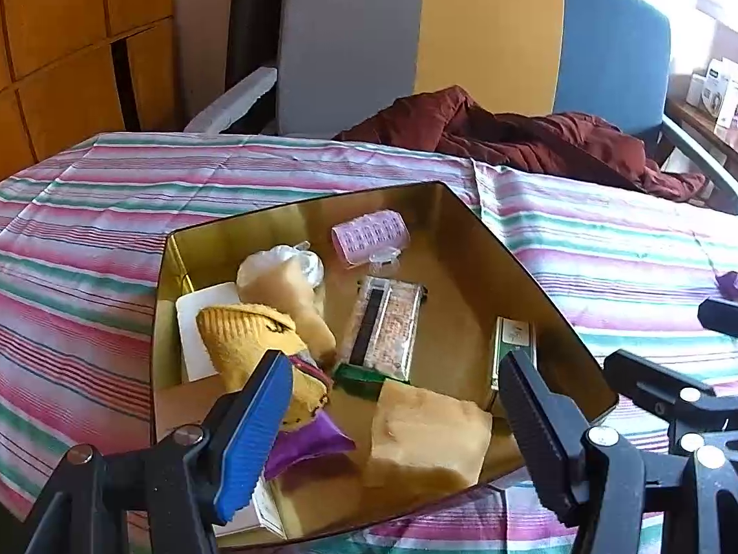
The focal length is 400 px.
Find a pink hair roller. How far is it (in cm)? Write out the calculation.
Location: (368, 238)
Opposite edges: (335, 249), (404, 224)
Apparent size = sqrt((404 - 335)^2 + (249 - 224)^2) = 73 px
True size ≈ 7.0 cm
Depth = focal length * true size / apparent size = 400 * 7.0 / 73 = 38.4 cm
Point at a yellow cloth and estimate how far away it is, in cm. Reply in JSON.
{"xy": [249, 335], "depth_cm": 19.3}
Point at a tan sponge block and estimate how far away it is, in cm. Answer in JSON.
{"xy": [429, 437], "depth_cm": 20.4}
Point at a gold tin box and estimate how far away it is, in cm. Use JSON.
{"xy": [506, 264], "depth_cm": 32.1}
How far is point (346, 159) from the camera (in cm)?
53.5
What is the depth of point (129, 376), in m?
0.260
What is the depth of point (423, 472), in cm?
19.0
